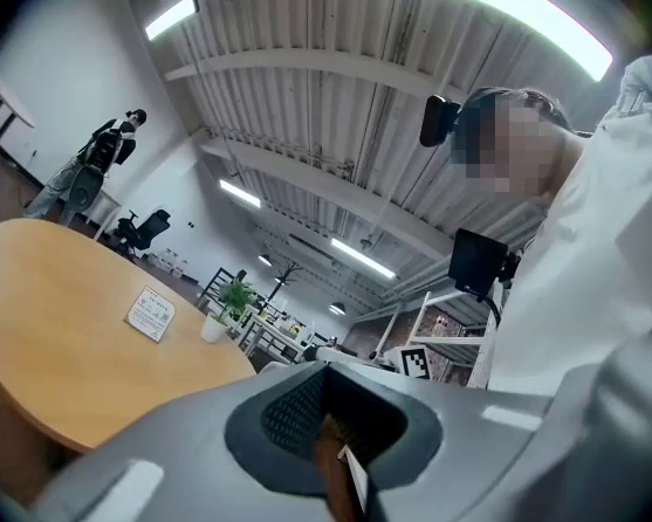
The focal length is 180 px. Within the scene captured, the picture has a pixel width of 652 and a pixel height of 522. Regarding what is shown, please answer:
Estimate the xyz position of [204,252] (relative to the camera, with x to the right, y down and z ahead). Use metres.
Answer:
(-4.091, -0.359, 5.259)

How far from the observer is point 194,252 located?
4.98m

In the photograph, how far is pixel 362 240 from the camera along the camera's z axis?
305.9 centimetres

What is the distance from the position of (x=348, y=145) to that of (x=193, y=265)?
575.2 cm

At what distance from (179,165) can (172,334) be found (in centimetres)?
466.2

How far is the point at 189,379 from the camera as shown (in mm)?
345

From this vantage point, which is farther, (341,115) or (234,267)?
(234,267)

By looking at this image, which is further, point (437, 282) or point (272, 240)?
point (272, 240)

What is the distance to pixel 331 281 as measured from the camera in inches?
221.41

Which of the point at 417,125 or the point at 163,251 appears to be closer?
the point at 417,125

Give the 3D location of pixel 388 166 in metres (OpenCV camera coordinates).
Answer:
(0.850, -1.310, 2.245)

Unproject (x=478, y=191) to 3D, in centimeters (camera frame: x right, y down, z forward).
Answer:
(190.7, -91.5, 177.6)

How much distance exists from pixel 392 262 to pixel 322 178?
2502 mm

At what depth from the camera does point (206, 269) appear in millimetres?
5445

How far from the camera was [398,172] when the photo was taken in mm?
2230

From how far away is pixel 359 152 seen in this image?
224.6 centimetres

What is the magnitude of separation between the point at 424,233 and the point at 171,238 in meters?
6.07

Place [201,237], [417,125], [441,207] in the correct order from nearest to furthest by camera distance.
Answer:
[417,125]
[441,207]
[201,237]

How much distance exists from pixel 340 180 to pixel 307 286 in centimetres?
374.2

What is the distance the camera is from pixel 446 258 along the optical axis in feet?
7.91

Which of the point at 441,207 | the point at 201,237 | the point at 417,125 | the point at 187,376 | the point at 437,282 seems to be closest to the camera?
the point at 187,376

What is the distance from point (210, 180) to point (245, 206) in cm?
130.1

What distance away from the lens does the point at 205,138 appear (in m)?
3.39
